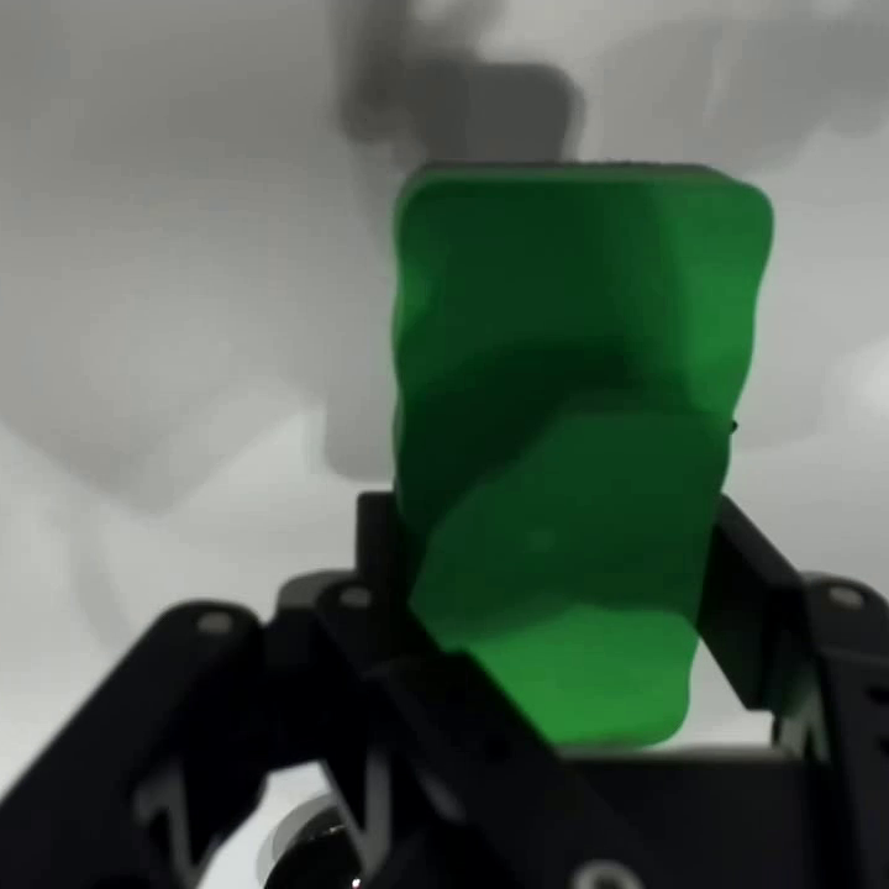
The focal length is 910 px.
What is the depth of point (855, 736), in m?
0.09
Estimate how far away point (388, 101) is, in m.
0.20
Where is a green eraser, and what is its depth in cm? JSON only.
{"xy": [578, 267], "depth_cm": 12.8}
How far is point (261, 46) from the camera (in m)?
0.19
